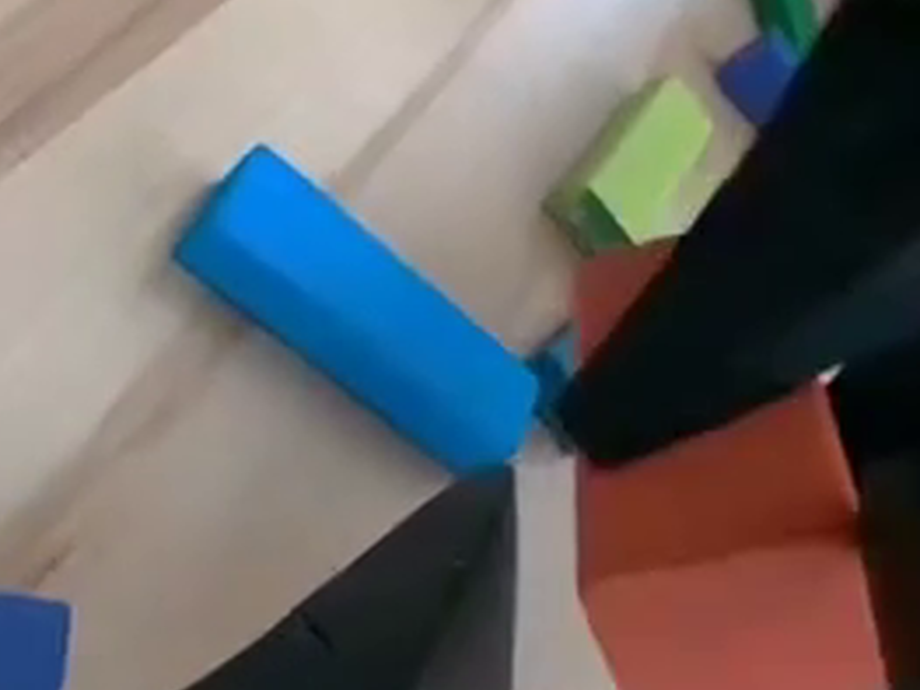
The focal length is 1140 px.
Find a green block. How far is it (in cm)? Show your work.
Position in the image: (610, 201)
Edges: (599, 139), (672, 199)
Apparent size = √((672 - 599)² + (199 - 139)²) = 94 px
Actual size ≈ 2.6 cm
Depth = focal length × actual size / apparent size = 1140 × 2.6 / 94 = 31.5 cm
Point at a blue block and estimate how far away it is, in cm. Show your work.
Position in the image: (274, 250)
Edges: (210, 196), (523, 433)
Apparent size = √((523 - 210)² + (433 - 196)²) = 393 px
Actual size ≈ 7.7 cm
Depth = focal length × actual size / apparent size = 1140 × 7.7 / 393 = 22.3 cm
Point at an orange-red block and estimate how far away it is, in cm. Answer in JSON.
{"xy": [718, 562], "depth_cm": 11.4}
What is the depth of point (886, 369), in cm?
17.8
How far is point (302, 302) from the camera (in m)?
0.209
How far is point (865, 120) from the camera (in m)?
0.138
